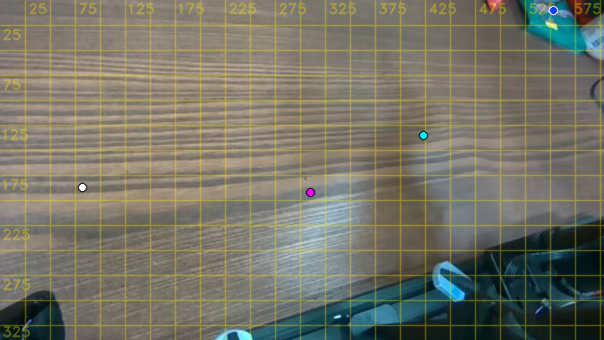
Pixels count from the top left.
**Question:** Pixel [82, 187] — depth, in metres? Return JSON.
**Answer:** {"answer_m": 0.275}

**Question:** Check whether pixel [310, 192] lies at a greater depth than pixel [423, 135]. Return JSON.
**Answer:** {"answer": false}

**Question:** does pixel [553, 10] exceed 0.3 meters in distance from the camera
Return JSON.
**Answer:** {"answer": true}

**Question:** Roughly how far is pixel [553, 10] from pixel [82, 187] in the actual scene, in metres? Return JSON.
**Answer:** {"answer_m": 0.772}

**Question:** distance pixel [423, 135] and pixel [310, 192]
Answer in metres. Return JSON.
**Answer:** {"answer_m": 0.169}

